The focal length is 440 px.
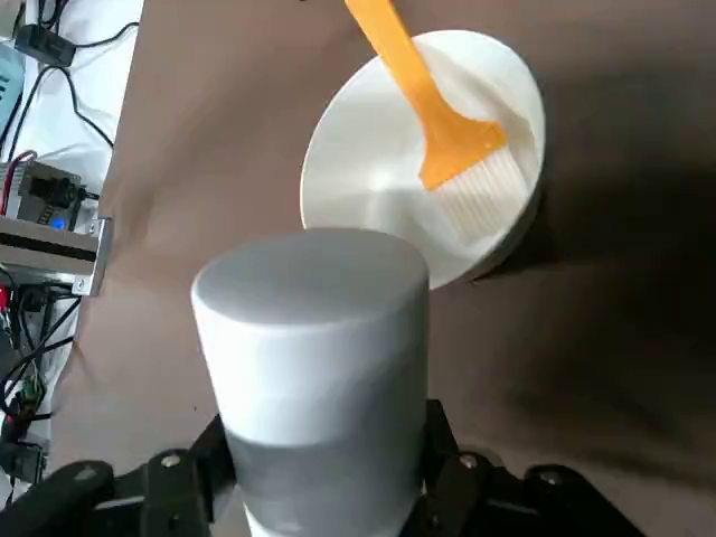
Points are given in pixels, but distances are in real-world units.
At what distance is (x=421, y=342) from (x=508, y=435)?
0.113m

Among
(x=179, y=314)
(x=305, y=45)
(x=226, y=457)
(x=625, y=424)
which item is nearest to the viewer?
(x=226, y=457)

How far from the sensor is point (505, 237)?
156 millimetres

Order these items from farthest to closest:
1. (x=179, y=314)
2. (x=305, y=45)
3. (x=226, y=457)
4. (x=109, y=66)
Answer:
(x=109, y=66), (x=179, y=314), (x=305, y=45), (x=226, y=457)

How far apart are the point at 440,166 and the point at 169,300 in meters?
0.260

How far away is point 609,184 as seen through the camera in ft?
0.589

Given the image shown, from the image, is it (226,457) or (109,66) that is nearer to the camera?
(226,457)

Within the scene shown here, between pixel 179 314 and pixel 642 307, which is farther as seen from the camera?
pixel 179 314

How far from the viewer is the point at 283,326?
8.4 centimetres

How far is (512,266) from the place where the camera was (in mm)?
196

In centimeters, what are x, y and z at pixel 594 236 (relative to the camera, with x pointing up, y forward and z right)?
(1.6, 17.9, 9.7)

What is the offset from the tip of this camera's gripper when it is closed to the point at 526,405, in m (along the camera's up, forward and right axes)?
(-0.005, 0.028, 0.079)

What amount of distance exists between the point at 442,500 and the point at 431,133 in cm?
15.8

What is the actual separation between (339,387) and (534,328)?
0.417 feet

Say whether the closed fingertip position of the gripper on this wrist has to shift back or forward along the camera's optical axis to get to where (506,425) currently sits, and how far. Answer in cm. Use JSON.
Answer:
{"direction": "forward", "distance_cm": 3.1}

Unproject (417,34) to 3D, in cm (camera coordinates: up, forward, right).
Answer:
(14.2, 25.4, 3.4)

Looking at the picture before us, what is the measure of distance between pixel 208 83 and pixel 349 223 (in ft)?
0.807

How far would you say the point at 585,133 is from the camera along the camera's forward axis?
188mm

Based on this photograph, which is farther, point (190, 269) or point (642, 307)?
point (190, 269)

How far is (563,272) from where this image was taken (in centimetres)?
18.4

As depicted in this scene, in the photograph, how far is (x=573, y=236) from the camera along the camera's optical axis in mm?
184

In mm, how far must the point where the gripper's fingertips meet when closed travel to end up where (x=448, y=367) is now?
72

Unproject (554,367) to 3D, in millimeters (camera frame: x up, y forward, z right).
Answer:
(-39, 180, 81)

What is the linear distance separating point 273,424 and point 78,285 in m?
0.438

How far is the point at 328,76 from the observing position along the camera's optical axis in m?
0.293

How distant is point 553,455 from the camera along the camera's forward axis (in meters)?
0.174

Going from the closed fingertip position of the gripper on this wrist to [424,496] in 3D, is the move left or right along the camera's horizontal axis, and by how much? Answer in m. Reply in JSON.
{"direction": "right", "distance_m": 0.021}
